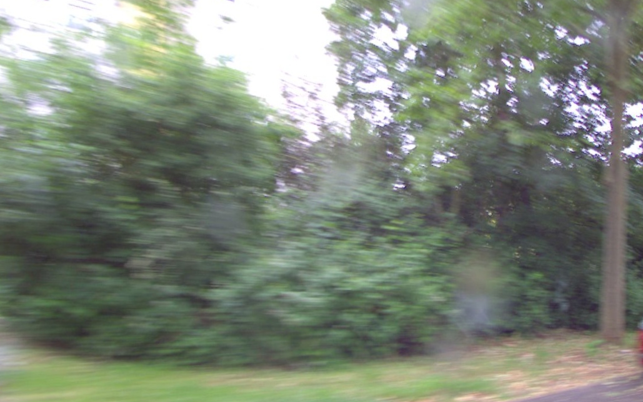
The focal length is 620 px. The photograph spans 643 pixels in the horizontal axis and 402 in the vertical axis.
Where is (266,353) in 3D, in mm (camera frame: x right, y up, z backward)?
(-816, -2204, -9321)

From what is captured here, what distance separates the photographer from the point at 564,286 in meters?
14.7

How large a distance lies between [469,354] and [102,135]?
698cm

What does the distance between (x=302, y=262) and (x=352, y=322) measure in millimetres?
1246

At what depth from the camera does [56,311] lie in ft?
33.3

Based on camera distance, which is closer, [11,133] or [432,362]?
[432,362]

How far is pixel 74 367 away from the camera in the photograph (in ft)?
28.4

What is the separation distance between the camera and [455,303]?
11.4 m

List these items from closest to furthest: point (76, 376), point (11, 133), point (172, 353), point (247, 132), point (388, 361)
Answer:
1. point (76, 376)
2. point (172, 353)
3. point (388, 361)
4. point (11, 133)
5. point (247, 132)

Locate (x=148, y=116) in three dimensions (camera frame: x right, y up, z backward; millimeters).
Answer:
(-2708, 1258, -10377)

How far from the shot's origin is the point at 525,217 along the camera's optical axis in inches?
559

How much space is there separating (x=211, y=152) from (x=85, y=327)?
342cm

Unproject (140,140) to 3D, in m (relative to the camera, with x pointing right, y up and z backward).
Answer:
(-2.94, 0.94, -10.78)

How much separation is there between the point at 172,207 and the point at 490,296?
6042 millimetres

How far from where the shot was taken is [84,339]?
9758mm

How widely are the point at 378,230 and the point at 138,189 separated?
484cm

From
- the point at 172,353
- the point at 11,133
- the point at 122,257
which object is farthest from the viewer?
the point at 11,133

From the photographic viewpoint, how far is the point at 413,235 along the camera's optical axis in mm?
13594

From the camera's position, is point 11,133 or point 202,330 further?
point 11,133

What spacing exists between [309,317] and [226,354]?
133 centimetres

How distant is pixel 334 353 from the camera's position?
923 centimetres

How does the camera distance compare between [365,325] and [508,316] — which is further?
[508,316]

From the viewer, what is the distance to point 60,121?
423 inches
